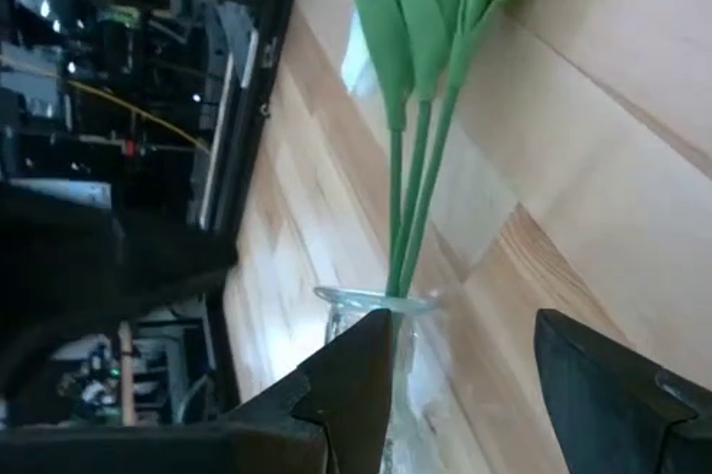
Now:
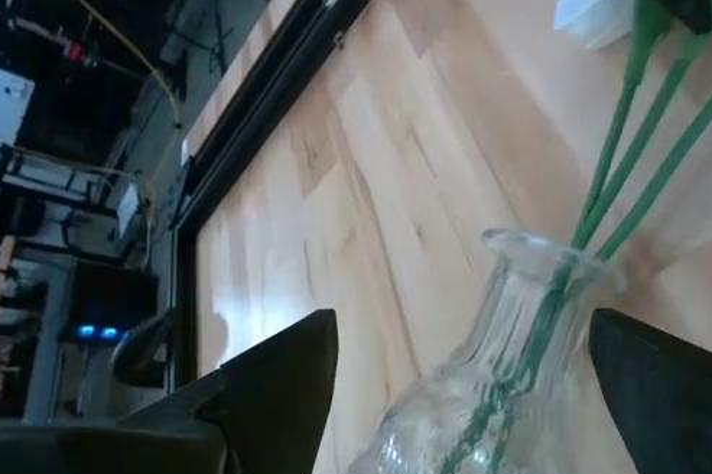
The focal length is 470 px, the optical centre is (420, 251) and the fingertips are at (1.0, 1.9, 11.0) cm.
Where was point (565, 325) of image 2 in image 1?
[400, 357]
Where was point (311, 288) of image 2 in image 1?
[288, 330]
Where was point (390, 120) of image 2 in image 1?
[305, 176]
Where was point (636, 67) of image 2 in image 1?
[393, 119]
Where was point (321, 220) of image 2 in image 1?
[284, 273]
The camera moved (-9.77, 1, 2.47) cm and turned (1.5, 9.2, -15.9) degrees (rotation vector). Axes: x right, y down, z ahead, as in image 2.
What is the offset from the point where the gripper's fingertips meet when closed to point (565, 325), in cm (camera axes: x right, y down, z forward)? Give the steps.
In image 1: (400, 357)
Lens distortion: small
Without the rotation = (400, 357) rotated by (-1.5, -9.2, 15.9) degrees = (293, 352)
Parallax in x = 293 - 565 = -272 px
Pixels from centre = 293 - 420 = -127 px
Depth = (focal length × move right - pixels from centre × move ahead) / parallax = (470 × (-9.77) - (-127) × 2.47) / (-272) = (-4591.9 - (-313.69)) / (-272) = -4278.21 / (-272) = 15.7 cm
Right of the camera = (x - centre x) × depth / focal length = (565 - 420) × 15.7 / 470 = 4.8 cm
Down from the camera = (y - centre y) × depth / focal length = (325 - 251) × 15.7 / 470 = 2.5 cm
From the fingertips = (right, down, depth) - fingertips = (4.8, 2.5, 15.7) - (1.0, 1.9, 11.0) = (3.8, 0.6, 4.7) cm
Between the fingers? no
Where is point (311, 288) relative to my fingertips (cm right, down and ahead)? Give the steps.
In image 1: (288, 330)
Lens distortion: small
Without the rotation = (288, 330) rotated by (-1.5, -9.2, 15.9) degrees = (182, 295)
Parallax in x = 182 - 311 = -129 px
Pixels from centre = 182 - 420 = -238 px
Depth = (focal length × move right - pixels from centre × move ahead) / parallax = (470 × (-9.77) - (-238) × 2.47) / (-129) = (-4591.9 - (-587.86)) / (-129) = -4004.04 / (-129) = 31.0 cm
Right of the camera = (x - centre x) × depth / focal length = (311 - 420) × 31.0 / 470 = -7.2 cm
Down from the camera = (y - centre y) × depth / focal length = (288 - 251) × 31.0 / 470 = 2.4 cm
From the fingertips = (right, down, depth) - fingertips = (-7.2, 2.4, 31.0) - (1.0, 1.9, 11.0) = (-8.2, 0.5, 20.0) cm
Between the fingers? no
